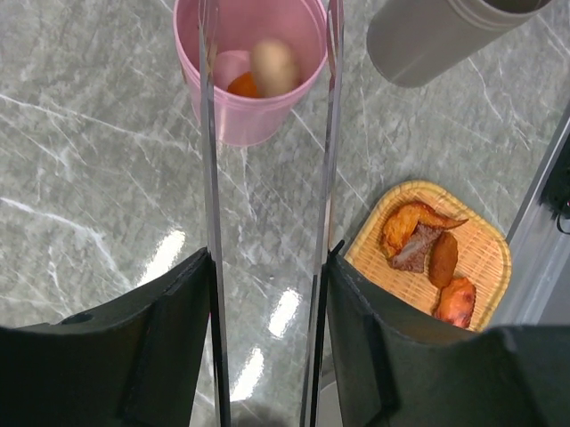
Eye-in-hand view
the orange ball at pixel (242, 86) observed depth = 352 mm
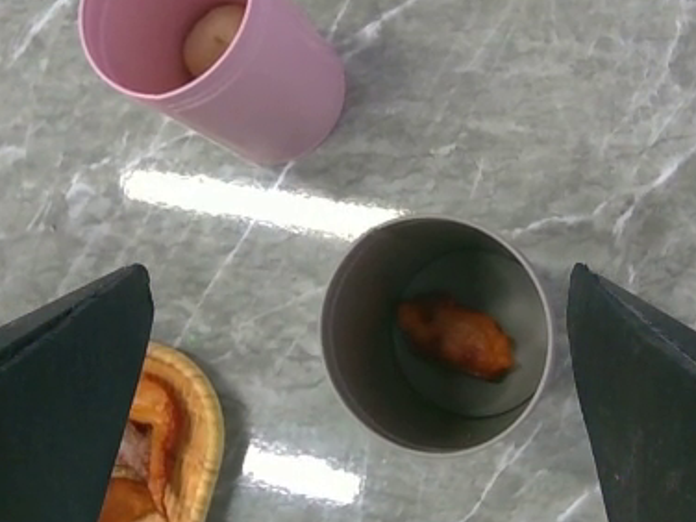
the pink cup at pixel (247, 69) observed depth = 381 mm
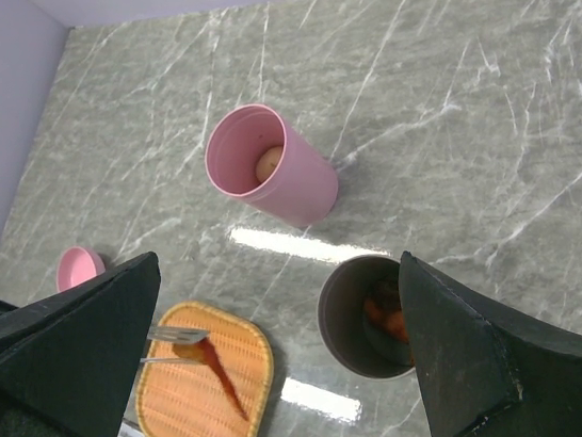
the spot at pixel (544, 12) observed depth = 503 mm
